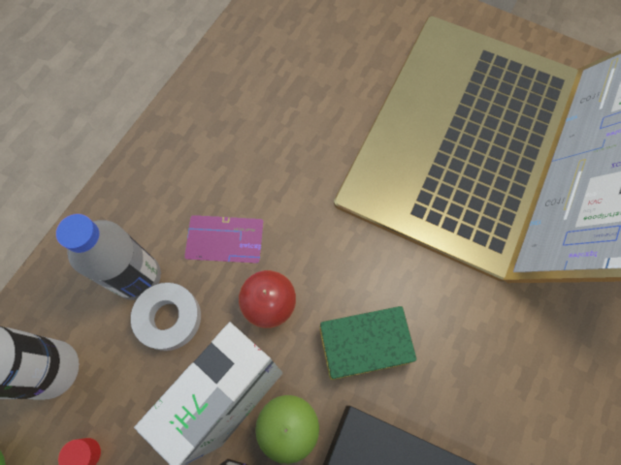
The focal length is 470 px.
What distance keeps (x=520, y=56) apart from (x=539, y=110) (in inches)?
3.35

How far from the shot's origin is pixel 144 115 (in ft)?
1.968

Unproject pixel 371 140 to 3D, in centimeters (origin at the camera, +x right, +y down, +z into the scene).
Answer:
(7.5, -11.3, 57.5)

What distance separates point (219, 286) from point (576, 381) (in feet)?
1.295

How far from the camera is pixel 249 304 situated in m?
0.467

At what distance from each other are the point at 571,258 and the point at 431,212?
0.151 m

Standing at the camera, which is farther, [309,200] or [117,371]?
[309,200]

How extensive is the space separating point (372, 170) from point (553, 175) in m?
0.208

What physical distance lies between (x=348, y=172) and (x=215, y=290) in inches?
8.16

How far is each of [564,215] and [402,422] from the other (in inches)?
10.83

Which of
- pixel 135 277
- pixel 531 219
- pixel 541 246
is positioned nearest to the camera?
pixel 135 277

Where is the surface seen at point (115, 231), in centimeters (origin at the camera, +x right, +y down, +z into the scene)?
(-17.7, -0.1, 42.6)

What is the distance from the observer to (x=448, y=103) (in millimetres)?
594

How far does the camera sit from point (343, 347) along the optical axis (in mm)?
471

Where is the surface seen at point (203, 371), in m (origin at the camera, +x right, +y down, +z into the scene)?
(-0.074, 0.097, 0.325)

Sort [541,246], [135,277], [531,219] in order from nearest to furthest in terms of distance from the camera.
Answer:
[135,277] < [541,246] < [531,219]

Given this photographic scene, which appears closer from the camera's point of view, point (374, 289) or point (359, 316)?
point (359, 316)

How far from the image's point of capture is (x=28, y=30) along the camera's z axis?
1.654 metres

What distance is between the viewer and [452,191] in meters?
0.551

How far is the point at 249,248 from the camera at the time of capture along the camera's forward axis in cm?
53.9

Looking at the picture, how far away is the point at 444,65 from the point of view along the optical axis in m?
0.614

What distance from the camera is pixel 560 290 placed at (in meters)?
0.525

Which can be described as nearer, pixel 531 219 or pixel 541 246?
pixel 541 246
